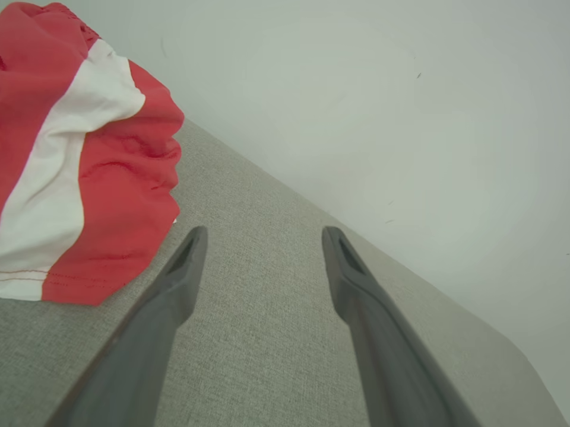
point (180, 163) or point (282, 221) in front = point (180, 163)
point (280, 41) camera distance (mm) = 472
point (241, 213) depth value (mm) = 298
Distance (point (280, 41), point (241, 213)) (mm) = 336
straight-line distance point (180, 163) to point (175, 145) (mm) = 67
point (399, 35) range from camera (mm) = 463
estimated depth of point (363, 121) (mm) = 537
